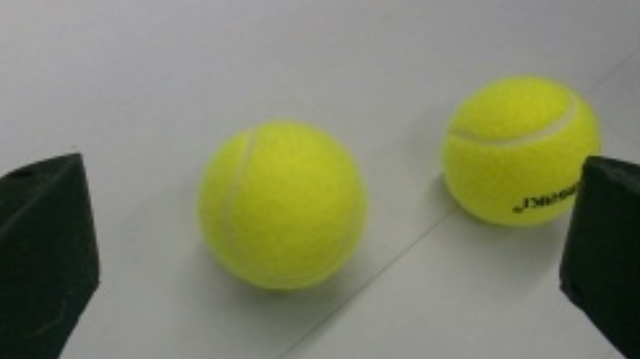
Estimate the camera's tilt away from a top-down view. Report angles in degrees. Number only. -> 41
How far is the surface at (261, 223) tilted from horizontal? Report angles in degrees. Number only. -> 48
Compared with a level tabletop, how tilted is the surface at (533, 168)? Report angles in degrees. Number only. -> 56
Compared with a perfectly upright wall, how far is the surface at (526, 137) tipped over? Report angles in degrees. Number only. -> 51
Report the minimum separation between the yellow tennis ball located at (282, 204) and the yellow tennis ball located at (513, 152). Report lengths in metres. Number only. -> 0.055
